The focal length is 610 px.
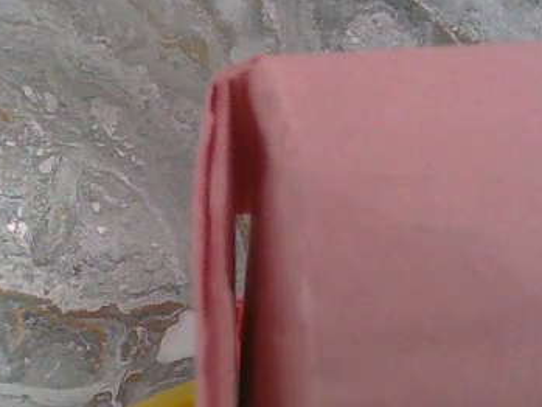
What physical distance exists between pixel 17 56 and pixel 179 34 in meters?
0.05

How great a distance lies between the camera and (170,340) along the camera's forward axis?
19.2cm

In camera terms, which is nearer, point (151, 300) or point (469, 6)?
point (151, 300)

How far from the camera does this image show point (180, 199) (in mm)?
186

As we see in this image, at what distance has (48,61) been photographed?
0.520 ft

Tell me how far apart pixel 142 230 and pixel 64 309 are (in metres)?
0.03

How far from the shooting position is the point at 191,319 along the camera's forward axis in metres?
0.19

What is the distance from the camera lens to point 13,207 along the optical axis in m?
0.16

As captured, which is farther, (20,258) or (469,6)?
(469,6)

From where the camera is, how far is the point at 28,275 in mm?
165

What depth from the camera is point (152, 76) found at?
0.17m

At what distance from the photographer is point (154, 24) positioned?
0.566 ft

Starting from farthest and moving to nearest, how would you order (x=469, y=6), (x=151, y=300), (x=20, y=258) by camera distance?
(x=469, y=6) → (x=151, y=300) → (x=20, y=258)

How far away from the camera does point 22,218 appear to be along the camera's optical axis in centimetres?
16.2

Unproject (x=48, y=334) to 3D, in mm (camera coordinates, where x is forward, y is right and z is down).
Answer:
(171, -63, 37)

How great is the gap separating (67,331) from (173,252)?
3.9 cm

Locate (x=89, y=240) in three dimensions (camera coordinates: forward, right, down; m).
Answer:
(0.173, -0.052, 0.010)

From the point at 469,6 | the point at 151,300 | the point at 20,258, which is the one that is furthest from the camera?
the point at 469,6

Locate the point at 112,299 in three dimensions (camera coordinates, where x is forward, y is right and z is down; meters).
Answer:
(0.179, -0.047, 0.028)

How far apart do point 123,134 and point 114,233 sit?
2.9 cm

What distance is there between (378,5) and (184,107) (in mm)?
83

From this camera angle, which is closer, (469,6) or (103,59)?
(103,59)
